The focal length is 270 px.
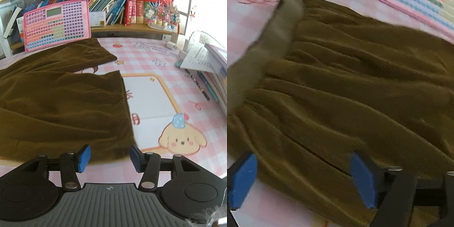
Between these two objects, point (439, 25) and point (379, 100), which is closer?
point (379, 100)

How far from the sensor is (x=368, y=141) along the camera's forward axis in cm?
24.4

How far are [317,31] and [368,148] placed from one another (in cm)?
15.3

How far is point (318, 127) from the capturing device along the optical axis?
0.230m

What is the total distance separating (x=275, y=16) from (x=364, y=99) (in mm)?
140

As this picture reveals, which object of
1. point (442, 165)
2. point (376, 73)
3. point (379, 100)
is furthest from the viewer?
point (376, 73)

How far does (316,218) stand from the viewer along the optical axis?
0.672 ft

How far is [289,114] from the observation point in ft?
0.741

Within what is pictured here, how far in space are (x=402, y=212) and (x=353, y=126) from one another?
0.557 ft

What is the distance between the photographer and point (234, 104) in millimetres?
212

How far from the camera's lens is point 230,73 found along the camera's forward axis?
0.735 feet

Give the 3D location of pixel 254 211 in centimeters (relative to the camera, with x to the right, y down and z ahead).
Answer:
(-6.2, 7.5, 18.7)

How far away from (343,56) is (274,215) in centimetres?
19.0

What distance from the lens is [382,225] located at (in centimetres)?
6.9

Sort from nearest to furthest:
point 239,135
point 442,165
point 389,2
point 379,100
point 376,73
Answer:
point 239,135, point 442,165, point 379,100, point 376,73, point 389,2

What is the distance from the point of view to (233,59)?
27.0cm

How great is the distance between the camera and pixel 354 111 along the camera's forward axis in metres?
0.246

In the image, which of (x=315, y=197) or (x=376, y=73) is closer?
(x=315, y=197)

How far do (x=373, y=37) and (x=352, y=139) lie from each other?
0.198 metres

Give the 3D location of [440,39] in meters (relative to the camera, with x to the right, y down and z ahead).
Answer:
(0.192, -0.134, 0.476)

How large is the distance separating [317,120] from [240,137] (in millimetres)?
72

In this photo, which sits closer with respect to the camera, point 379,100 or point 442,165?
point 442,165

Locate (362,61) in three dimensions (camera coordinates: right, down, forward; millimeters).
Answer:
(27, -61, 315)
